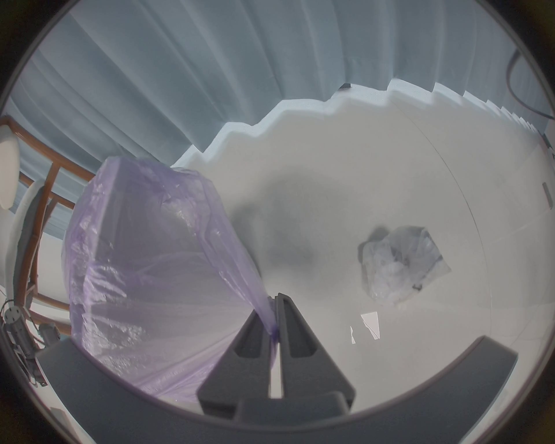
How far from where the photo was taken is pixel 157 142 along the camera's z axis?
0.396 m

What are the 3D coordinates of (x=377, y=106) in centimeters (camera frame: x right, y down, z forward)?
(28.5, -32.9, 30.9)

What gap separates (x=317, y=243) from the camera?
24.6cm

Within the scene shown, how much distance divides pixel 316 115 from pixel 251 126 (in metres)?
0.200

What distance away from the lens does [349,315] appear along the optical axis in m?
0.188

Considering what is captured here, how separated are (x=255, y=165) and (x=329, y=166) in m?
0.173

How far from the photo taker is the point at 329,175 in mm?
281

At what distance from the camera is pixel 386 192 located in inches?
9.11

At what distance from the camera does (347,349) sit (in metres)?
0.169

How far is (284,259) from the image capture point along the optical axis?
25.5 centimetres

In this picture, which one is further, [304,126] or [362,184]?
[304,126]

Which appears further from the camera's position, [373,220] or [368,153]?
[368,153]

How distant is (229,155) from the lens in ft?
1.316

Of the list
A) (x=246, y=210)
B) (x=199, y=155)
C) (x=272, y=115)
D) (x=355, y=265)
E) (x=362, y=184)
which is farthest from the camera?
(x=199, y=155)

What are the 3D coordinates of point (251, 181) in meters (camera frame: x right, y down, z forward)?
(-0.059, -0.095, 0.340)

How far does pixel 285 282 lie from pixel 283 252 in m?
0.052

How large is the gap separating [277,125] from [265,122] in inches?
1.94

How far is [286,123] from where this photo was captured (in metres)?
0.367

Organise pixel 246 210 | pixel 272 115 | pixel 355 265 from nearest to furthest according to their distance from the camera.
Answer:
pixel 355 265 < pixel 246 210 < pixel 272 115

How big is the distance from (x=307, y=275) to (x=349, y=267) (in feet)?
0.225

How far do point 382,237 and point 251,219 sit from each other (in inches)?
9.62

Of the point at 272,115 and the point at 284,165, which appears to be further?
the point at 272,115

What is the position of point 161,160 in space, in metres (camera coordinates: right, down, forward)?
(-0.439, -0.235, 0.459)
